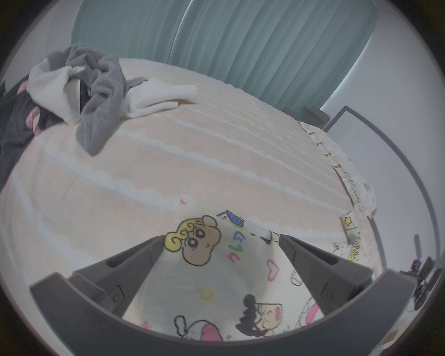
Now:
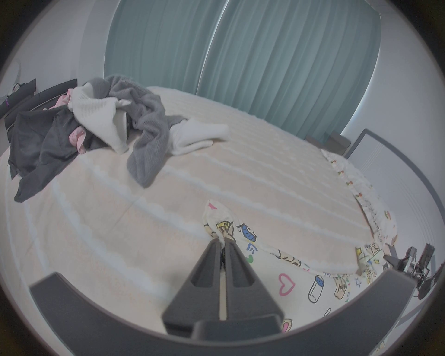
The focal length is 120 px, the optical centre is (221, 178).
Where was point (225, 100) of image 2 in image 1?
[199, 69]
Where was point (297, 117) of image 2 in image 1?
[276, 89]
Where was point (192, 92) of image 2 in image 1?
[162, 61]
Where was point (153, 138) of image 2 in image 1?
[104, 100]
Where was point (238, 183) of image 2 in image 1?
[206, 143]
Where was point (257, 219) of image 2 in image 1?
[229, 182]
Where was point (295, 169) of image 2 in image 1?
[272, 135]
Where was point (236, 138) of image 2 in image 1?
[207, 102]
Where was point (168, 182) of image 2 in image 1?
[120, 146]
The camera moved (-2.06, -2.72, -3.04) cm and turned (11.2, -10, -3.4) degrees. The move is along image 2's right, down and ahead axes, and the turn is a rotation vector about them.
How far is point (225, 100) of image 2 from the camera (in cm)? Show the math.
Match in image 1: (199, 69)
Lens distortion: too large to triangulate
Estimated depth ≈ 107.1 cm
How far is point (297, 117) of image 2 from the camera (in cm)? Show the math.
Match in image 1: (276, 89)
Lens distortion: too large to triangulate
Estimated depth ≈ 104.8 cm
